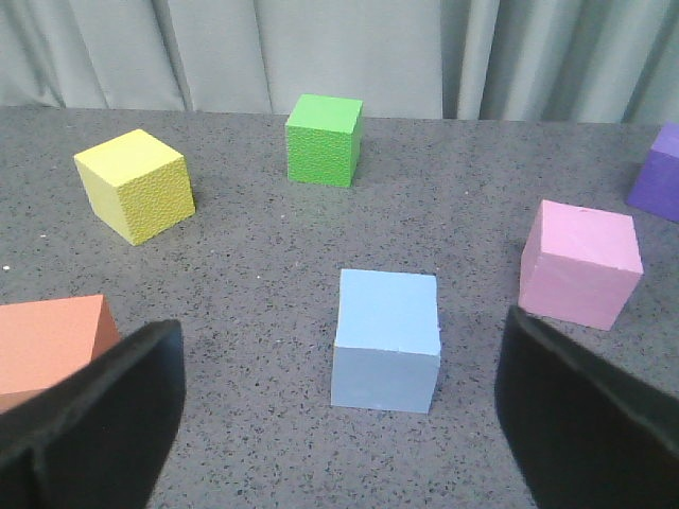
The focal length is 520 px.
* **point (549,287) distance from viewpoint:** 14 in.
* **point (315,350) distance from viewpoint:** 14 in.
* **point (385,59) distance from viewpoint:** 22 in.
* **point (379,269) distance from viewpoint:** 16 in.
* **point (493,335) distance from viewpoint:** 14 in.
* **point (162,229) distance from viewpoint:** 17 in.
